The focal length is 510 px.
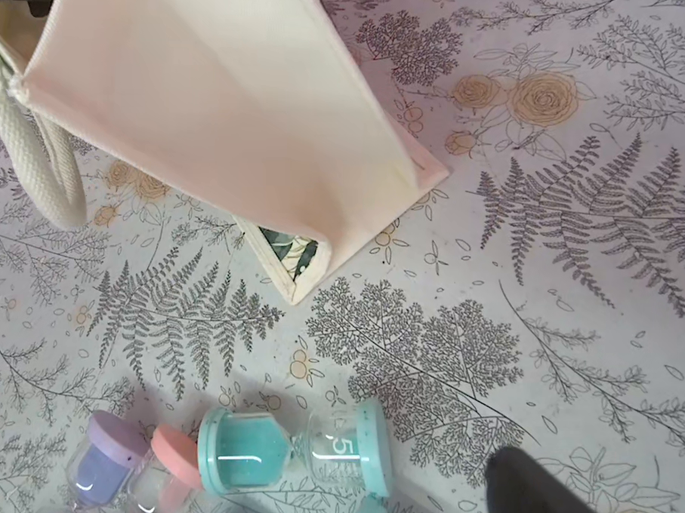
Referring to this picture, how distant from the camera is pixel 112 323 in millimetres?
374

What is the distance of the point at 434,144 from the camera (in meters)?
0.37

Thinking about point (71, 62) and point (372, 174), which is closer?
point (71, 62)

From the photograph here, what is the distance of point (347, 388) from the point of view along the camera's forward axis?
1.070ft

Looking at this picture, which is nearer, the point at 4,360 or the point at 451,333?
the point at 451,333

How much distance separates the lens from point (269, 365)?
340 millimetres

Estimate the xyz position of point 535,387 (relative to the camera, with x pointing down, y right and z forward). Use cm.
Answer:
(6.2, 9.7, 30.9)

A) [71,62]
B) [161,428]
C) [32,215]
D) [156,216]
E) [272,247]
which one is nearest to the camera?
[71,62]

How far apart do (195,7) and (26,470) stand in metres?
0.34

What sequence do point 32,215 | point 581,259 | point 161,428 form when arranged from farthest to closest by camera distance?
point 32,215 → point 581,259 → point 161,428

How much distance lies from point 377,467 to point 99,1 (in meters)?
0.23

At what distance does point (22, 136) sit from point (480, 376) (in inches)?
10.34

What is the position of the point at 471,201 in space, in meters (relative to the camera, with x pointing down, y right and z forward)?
(-0.035, 0.079, 0.350)

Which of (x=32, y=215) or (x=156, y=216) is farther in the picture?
(x=32, y=215)

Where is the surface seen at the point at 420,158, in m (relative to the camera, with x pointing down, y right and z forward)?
(-0.064, 0.050, 0.363)

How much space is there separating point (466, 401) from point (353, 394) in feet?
0.20

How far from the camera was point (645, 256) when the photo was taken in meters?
0.32

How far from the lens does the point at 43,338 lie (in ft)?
1.25

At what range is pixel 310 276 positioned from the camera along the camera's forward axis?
0.35 m

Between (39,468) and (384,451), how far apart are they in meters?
0.25

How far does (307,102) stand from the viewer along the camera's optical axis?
220mm

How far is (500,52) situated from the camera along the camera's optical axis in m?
0.38

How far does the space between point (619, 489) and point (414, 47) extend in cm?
28.5
